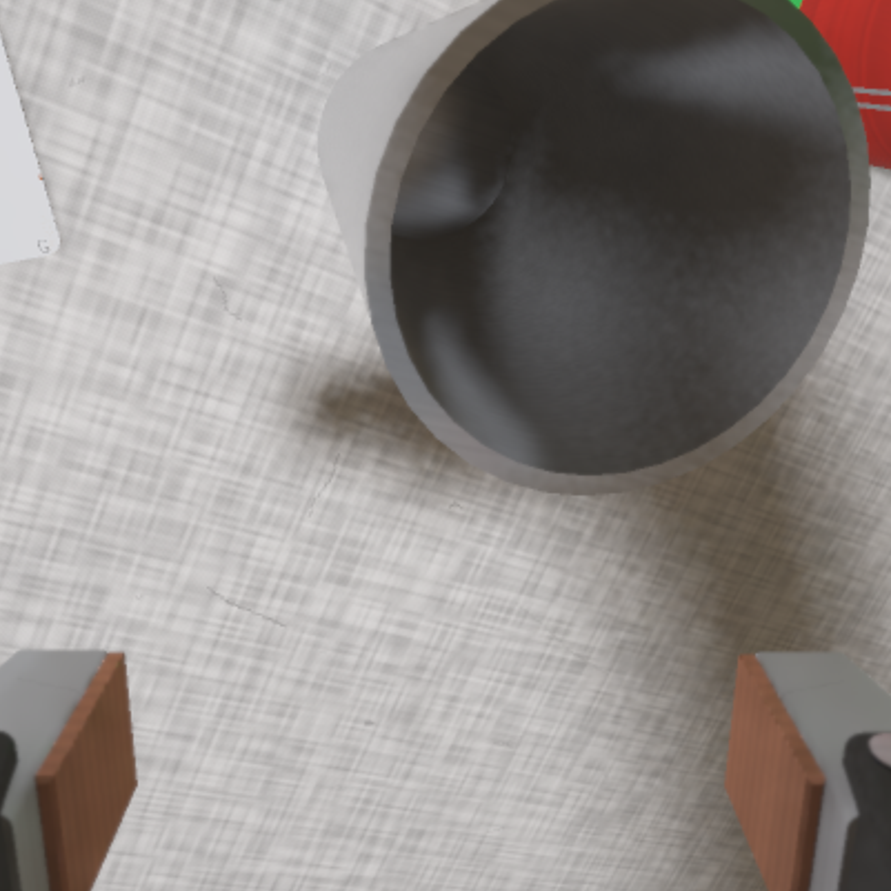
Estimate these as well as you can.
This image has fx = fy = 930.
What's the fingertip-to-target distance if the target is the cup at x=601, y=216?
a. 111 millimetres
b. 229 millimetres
a
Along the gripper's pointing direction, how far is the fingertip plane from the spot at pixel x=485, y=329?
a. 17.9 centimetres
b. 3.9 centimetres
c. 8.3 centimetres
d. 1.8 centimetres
c
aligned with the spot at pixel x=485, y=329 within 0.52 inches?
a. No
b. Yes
a
